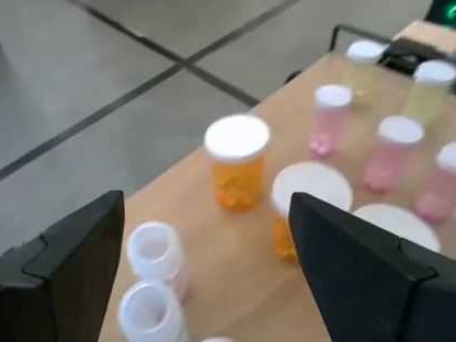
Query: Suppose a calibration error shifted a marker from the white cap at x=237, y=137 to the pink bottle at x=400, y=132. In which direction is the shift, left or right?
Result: right
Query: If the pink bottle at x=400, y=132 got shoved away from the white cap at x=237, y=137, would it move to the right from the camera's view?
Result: yes
